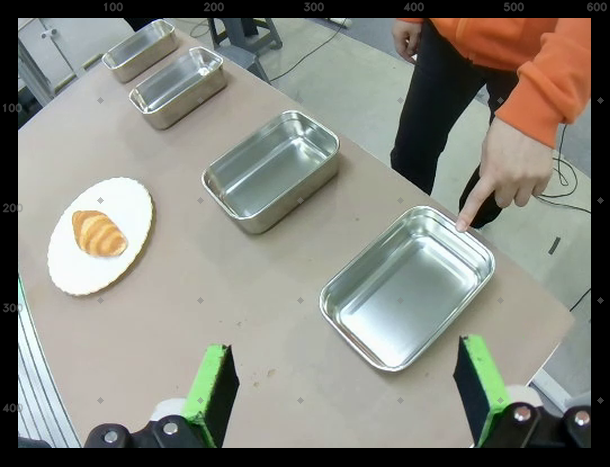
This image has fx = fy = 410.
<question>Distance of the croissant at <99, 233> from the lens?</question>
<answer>About 58 centimeters</answer>
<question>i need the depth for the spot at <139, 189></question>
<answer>About 64 centimeters</answer>
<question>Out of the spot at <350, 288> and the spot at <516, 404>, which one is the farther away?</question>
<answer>The spot at <350, 288></answer>
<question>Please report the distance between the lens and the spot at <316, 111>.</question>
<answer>About 197 centimeters</answer>
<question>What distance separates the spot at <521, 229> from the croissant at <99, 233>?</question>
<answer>About 138 centimeters</answer>
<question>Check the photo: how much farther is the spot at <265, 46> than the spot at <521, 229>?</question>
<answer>About 94 centimeters</answer>
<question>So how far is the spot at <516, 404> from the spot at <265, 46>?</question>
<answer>About 254 centimeters</answer>
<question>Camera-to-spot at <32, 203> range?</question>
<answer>About 73 centimeters</answer>
